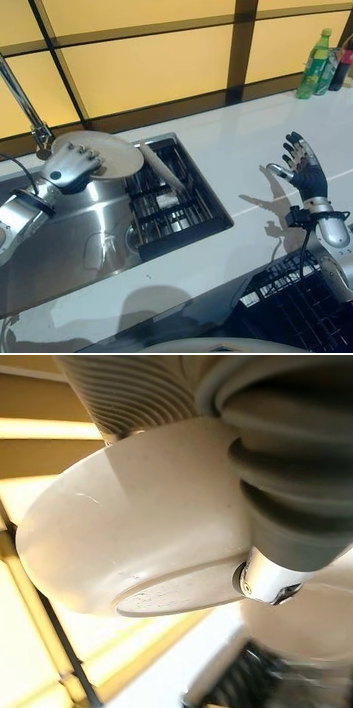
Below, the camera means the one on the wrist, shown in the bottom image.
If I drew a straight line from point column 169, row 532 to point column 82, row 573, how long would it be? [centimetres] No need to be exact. 4 centimetres or so.
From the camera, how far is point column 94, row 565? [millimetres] About 101 millimetres.
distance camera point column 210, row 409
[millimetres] About 65 millimetres from the camera.
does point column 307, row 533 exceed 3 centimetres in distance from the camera Yes
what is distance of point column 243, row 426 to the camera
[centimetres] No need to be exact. I'd estimate 6 centimetres.
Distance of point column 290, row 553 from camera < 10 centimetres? Yes
